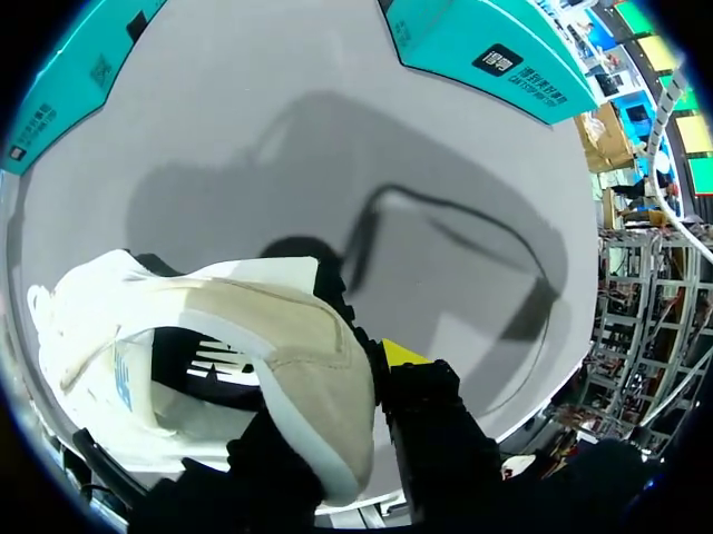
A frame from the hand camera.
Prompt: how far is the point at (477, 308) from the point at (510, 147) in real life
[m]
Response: about 0.236 meters

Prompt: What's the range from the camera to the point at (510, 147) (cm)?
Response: about 26.8 centimeters

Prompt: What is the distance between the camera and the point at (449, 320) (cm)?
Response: about 23.6 centimeters

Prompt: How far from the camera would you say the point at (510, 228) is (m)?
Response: about 0.264 meters

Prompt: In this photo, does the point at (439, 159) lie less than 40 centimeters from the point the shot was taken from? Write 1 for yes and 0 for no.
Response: 1

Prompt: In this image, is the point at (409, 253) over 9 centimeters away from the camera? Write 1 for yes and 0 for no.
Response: 1

